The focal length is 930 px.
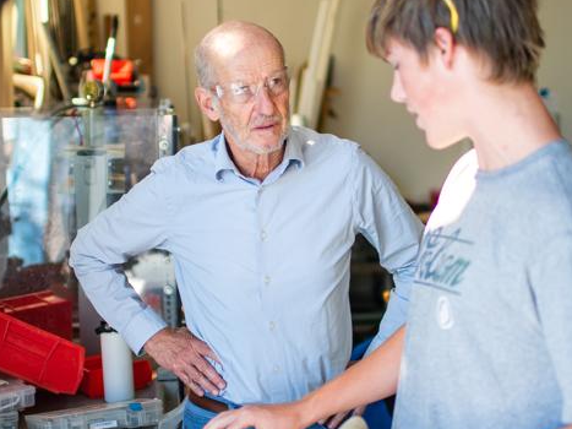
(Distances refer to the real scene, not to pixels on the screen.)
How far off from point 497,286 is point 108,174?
181cm

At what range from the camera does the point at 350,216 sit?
2.00 meters

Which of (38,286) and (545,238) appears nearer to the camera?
(545,238)

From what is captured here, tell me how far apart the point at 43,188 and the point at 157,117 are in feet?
1.68

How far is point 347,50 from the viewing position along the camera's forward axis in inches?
233

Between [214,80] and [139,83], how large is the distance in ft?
8.53

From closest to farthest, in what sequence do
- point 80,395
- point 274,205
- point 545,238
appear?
1. point 545,238
2. point 274,205
3. point 80,395

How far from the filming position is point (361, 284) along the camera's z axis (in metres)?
5.49

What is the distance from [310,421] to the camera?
1.42m

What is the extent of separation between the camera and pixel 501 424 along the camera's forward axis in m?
1.15

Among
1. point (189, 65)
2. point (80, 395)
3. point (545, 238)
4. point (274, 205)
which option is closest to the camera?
point (545, 238)

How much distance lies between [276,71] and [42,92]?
2.34m

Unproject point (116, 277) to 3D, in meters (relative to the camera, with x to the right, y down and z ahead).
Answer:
(-0.40, 0.15, 2.19)

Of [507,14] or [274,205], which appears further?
[274,205]

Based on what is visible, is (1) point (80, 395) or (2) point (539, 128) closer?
(2) point (539, 128)

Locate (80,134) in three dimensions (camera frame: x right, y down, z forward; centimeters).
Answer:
(-66, -26, 296)

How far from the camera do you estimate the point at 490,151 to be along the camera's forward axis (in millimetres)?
1155

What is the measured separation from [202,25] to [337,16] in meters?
0.84

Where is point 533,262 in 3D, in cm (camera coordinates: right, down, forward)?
(28, 5, 105)

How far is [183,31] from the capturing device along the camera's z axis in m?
5.72

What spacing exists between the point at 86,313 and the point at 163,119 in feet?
2.05

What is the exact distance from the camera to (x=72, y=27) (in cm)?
487

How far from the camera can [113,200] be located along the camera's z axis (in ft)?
8.90
